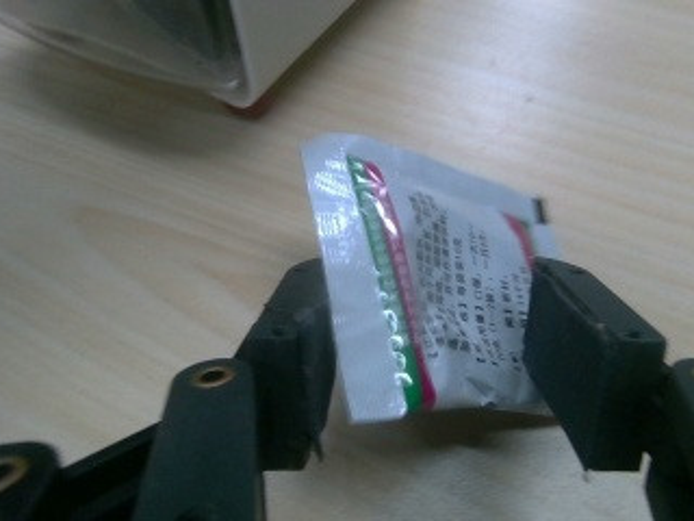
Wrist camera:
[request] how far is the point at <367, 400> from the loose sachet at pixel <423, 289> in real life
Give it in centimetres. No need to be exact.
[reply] 2 centimetres.
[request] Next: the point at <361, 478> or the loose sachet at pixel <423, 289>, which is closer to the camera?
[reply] The loose sachet at pixel <423, 289>.
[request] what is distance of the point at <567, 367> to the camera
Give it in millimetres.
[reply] 76 millimetres.
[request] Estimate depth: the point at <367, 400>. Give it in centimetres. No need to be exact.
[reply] 8 centimetres.
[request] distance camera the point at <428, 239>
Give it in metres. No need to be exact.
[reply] 0.09 metres.
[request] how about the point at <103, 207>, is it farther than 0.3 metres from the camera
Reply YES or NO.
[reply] NO.
